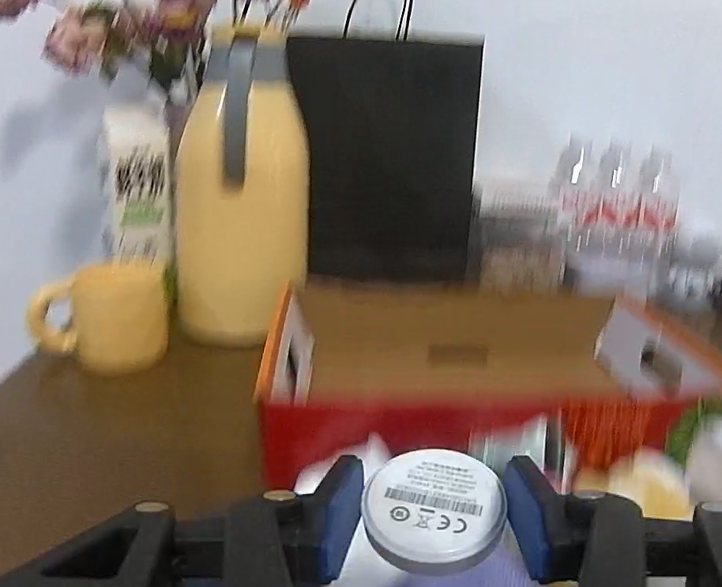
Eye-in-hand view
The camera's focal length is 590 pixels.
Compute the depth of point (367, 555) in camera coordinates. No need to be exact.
0.25 m

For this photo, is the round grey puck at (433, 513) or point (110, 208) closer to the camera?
the round grey puck at (433, 513)

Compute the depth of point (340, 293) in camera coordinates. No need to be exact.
0.53 m

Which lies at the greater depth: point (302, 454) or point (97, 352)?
point (97, 352)

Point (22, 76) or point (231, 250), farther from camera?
point (22, 76)

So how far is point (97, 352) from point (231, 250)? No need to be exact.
0.16 m

